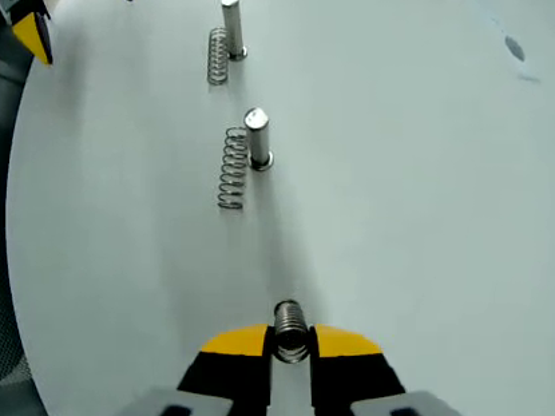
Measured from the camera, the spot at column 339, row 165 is 18cm away.
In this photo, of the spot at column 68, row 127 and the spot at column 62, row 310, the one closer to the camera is the spot at column 62, row 310.
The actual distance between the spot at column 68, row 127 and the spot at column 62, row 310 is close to 15cm.
